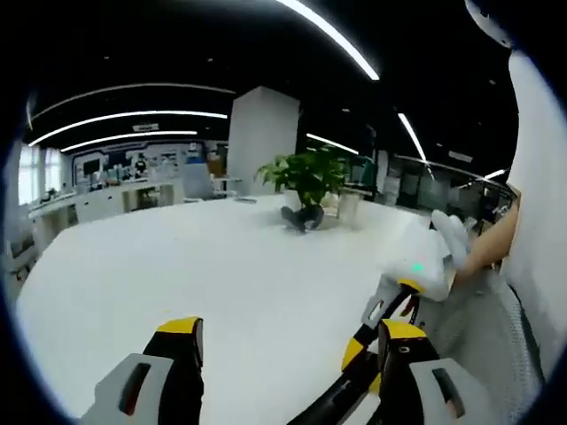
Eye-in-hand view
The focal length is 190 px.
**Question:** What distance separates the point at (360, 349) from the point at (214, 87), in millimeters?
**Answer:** approximately 3407 mm

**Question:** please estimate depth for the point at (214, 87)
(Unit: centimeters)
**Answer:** approximately 220.1 cm

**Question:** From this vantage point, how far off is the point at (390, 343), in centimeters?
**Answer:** approximately 7.2 cm

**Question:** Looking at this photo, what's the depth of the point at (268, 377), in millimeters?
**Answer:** approximately 176 mm

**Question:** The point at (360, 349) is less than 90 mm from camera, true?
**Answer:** no

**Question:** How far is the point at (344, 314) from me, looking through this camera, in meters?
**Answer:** approximately 0.298 m

